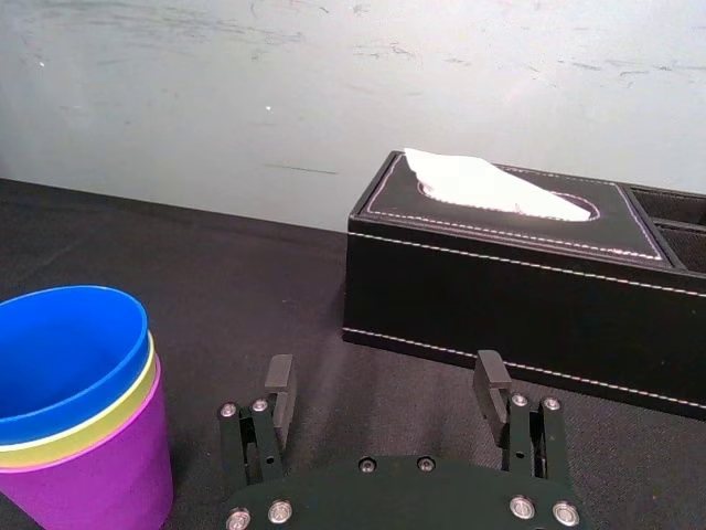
Would the blue cup at pixel (66, 348) be farther from the viewpoint than the tissue box at pixel (520, 287)?
no

Which sits in front relative to the camera, the spot at pixel (601, 320) or the spot at pixel (532, 106)?
the spot at pixel (601, 320)

How far does the spot at pixel (353, 73) lie from the point of view of this shot?
about 58.7 centimetres

